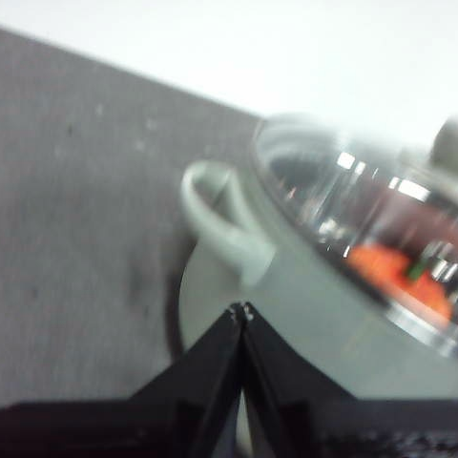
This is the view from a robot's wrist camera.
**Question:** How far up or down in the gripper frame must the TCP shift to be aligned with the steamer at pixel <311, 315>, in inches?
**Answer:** down 1.3

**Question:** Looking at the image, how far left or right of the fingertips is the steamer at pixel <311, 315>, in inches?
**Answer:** right 1.3

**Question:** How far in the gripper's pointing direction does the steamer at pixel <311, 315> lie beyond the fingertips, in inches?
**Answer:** 2.2

